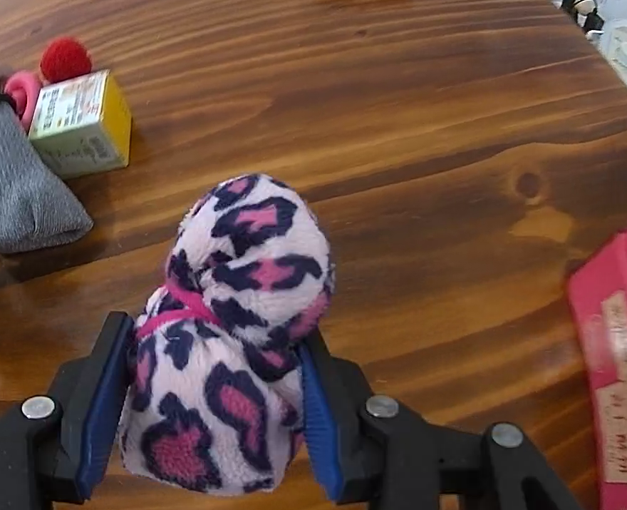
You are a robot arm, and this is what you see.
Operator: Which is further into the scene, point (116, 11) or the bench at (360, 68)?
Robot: Point (116, 11)
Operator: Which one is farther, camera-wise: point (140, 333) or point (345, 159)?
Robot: Point (345, 159)
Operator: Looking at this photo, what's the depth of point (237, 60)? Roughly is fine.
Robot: About 11 inches
